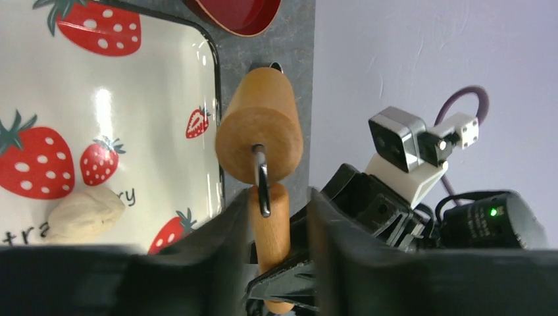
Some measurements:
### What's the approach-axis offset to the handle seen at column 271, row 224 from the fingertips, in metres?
Around 0.005 metres

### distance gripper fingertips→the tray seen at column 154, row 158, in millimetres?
Around 186 millimetres

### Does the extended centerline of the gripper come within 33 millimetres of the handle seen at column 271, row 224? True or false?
False

